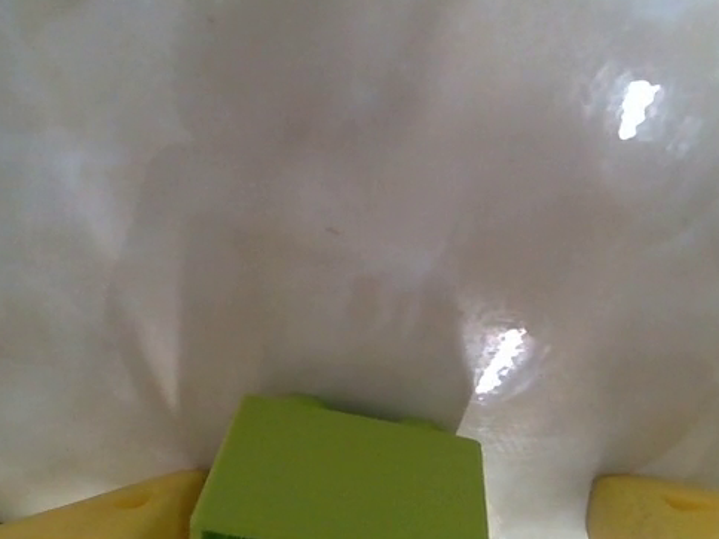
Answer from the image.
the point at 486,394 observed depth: 7.6 cm
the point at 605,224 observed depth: 6.2 cm
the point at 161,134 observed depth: 6.3 cm
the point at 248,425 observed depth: 7.1 cm
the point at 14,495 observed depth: 9.9 cm
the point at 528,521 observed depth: 8.9 cm
